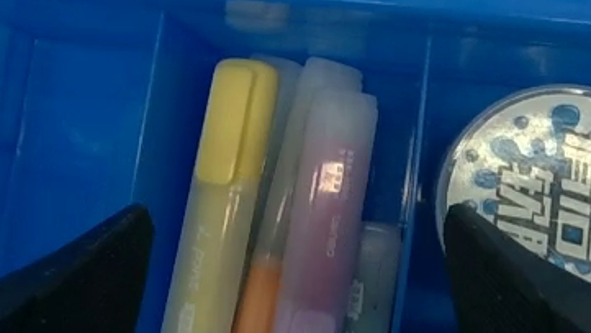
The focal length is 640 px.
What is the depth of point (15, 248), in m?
0.255
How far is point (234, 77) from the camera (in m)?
0.215
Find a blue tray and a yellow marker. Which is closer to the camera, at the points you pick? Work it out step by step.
Blue tray: at (15, 89), depth ~ 25.4 cm
Yellow marker: at (226, 176), depth ~ 21.1 cm
Depths: 21.1 < 25.4
Answer: yellow marker
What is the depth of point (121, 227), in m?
0.131
